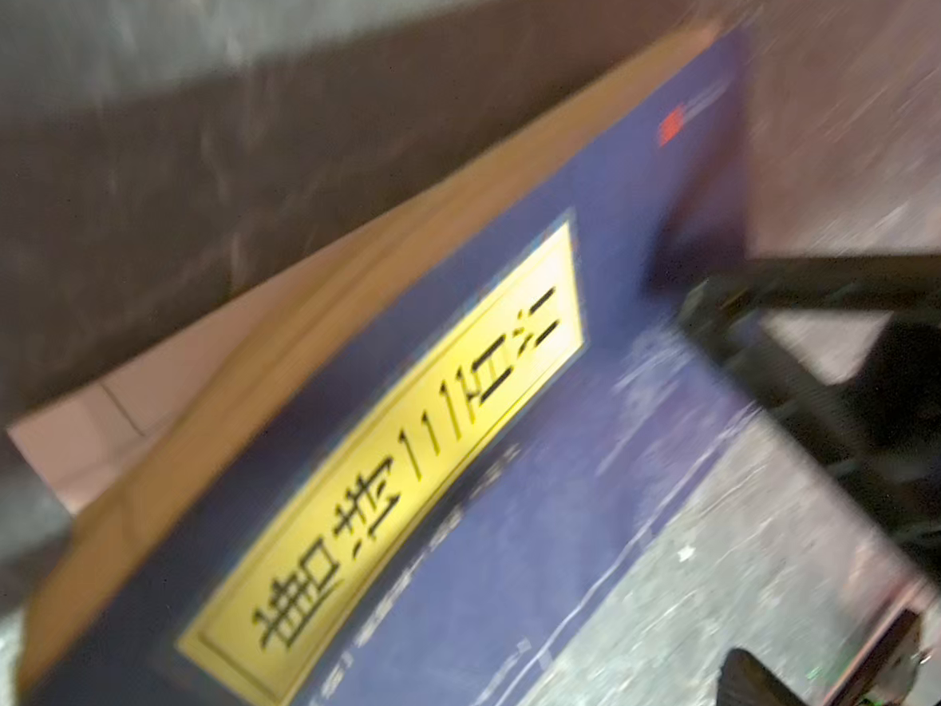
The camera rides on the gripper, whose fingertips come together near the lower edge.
What's the offset between my fingertips and the blue-swirl book at pixel (508, 287), per axis of my own frame?
=> 0.9cm to the right, 5.3cm up and 4.5cm forward in the hand's frame.
